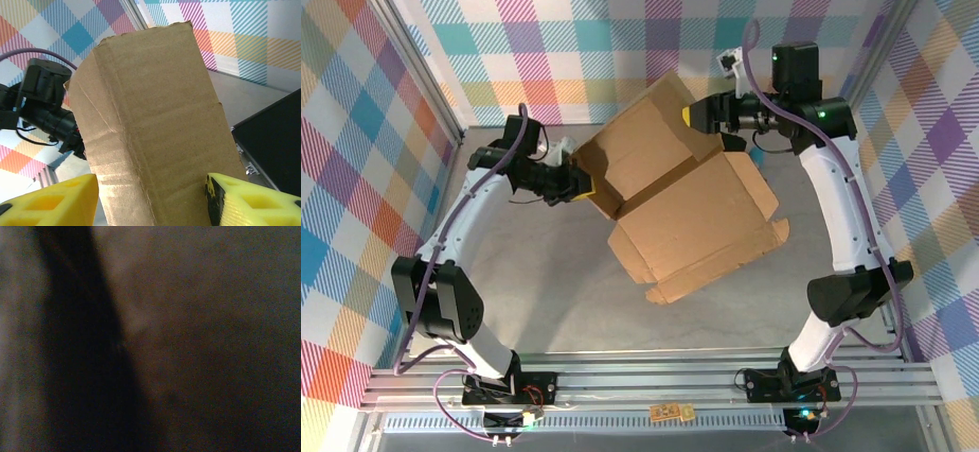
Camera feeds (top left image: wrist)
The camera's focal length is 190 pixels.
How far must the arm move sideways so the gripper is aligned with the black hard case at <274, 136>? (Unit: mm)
It's 272mm right.
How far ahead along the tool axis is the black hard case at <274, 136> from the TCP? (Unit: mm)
Around 269mm to go.
